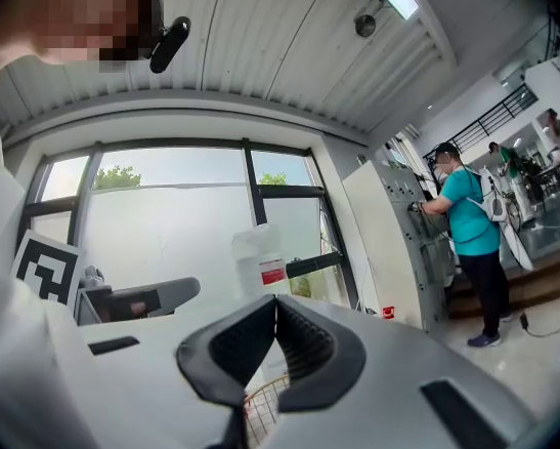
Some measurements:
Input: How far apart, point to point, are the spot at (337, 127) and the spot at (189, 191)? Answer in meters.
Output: About 1.999 meters.
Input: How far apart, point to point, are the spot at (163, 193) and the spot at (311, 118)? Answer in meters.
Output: About 1.828 meters.
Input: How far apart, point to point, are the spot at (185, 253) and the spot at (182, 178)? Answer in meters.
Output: About 0.704 meters.
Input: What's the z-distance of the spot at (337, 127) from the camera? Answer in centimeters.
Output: Roughly 185.4 centimeters from the viewpoint.
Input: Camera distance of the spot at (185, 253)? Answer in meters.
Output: 1.107 meters.
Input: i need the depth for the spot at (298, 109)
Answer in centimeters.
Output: It's roughly 161.9 centimeters from the lens.
